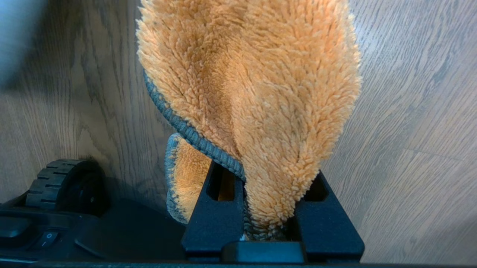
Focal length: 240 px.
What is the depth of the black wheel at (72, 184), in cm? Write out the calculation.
Physical span ≈ 13.5 cm
Edges: (33, 180), (105, 189)
Span in pixels = sqrt((105 - 33)^2 + (189 - 180)^2) = 73 px
Depth = focal length * physical span / span in pixels = 240 * 13.5 / 73 = 44.4 cm
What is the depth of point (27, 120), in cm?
46.9
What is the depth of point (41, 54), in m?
0.415
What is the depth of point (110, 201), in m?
0.547
